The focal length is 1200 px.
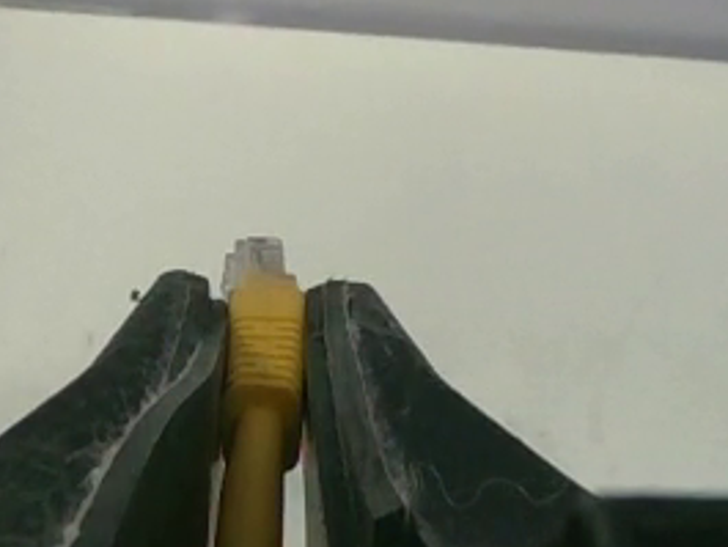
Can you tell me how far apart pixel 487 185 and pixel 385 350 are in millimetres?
519

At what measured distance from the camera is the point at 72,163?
79.5 centimetres

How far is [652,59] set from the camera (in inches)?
24.12

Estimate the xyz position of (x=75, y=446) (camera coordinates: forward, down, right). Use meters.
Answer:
(0.090, 0.013, -0.022)

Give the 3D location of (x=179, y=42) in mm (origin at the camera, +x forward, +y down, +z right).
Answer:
(795, -157, -126)

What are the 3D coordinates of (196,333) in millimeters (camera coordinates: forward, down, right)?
(119, 6, -17)

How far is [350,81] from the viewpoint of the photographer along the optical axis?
70.6 centimetres

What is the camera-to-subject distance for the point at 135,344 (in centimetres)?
11.5

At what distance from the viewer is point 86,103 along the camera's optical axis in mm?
815

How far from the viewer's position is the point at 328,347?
117mm

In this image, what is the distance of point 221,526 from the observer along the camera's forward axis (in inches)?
4.56

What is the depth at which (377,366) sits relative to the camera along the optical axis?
11.0 cm

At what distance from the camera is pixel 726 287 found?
546 mm
